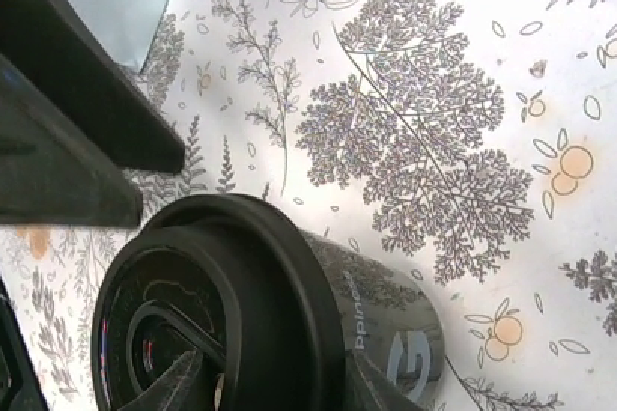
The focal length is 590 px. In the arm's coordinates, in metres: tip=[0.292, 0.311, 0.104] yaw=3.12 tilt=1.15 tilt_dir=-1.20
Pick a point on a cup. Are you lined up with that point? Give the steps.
Cup: at (395, 322)
Going straight down, the gripper lands at: (423, 367)
Error right in the picture ≈ 0.008 m (measured parallel to the ground, though from here the point appears left of the landing spot)
Error up in the picture ≈ 0.013 m
Picture right, in the arm's axes = (cos(yaw), sin(yaw)) = (cos(3.12), sin(3.12)) = (-1.000, 0.022)
Picture up, in the arm's axes = (-sin(yaw), cos(yaw)) = (-0.022, -1.000)
Move = error right × picture right + error up × picture up = 0.008 × (-1.000, 0.022) + 0.013 × (-0.022, -1.000) = (-0.008, -0.013) m
New position = tip + move = (0.292, 0.311) + (-0.008, -0.013) = (0.284, 0.298) m
Distance to move = √((-0.008)² + (-0.013)²) = 0.015 m
Lined up (within 0.02 m)? 0.015 < 0.02, so yes
